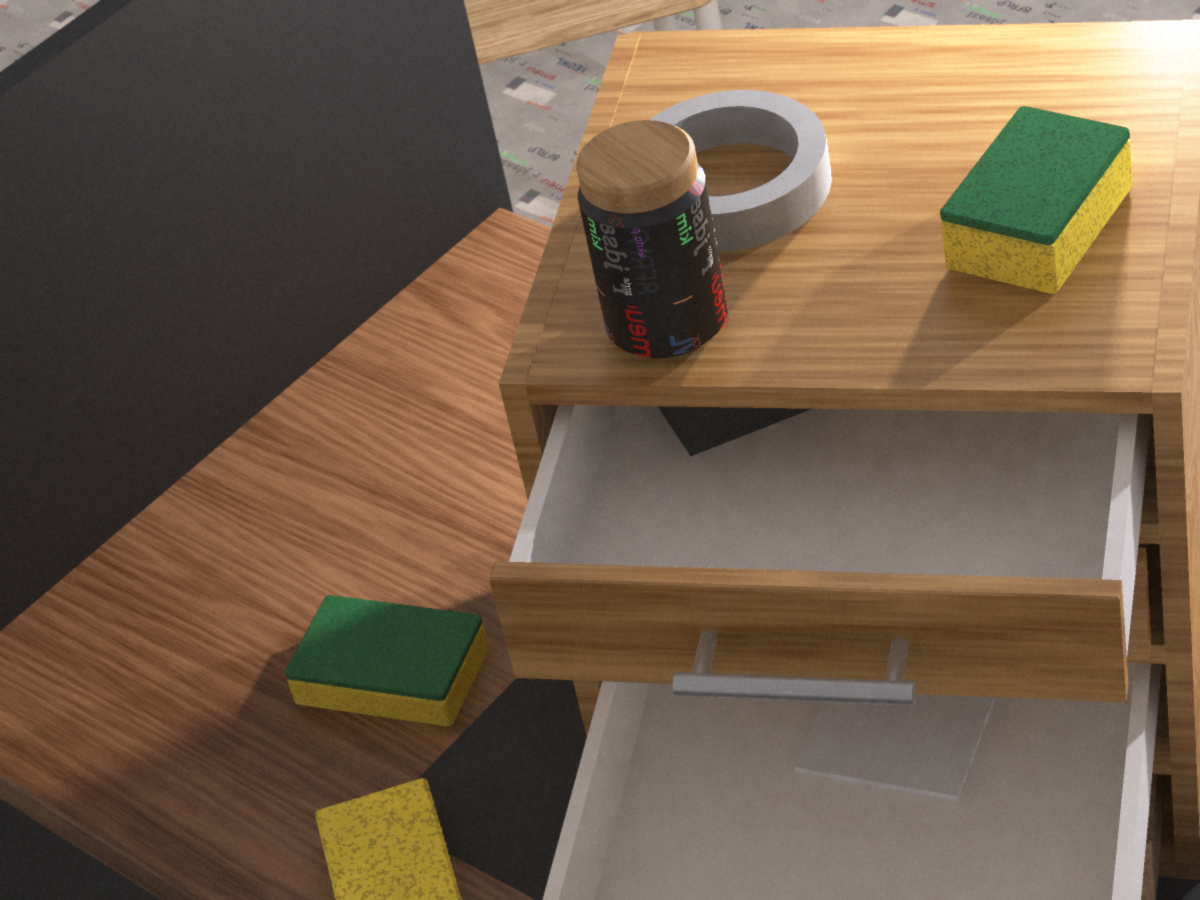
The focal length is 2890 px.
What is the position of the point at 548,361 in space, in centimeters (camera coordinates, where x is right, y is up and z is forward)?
(-2.5, 4.3, 140.7)

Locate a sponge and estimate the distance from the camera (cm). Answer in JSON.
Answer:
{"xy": [388, 660], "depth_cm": 173.1}

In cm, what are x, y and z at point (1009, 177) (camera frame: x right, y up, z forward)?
(19.8, 13.2, 139.4)

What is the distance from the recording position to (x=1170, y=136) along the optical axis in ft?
4.781

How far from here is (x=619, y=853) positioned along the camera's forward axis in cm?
149.7

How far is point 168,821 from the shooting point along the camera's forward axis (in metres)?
1.704

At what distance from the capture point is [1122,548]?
128.8 centimetres

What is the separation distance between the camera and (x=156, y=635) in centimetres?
182.3

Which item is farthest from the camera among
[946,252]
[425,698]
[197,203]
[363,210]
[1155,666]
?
[363,210]

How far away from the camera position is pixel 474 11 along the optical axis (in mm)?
3181

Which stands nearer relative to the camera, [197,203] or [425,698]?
[425,698]

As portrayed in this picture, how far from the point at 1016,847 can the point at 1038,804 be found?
0.098 feet

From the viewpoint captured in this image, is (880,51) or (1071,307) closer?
(1071,307)

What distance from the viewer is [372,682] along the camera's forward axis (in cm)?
172.0

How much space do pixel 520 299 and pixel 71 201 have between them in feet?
1.199

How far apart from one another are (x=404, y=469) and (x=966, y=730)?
0.520 m

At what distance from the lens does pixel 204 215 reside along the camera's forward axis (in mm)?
1864

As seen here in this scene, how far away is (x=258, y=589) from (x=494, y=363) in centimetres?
24.4
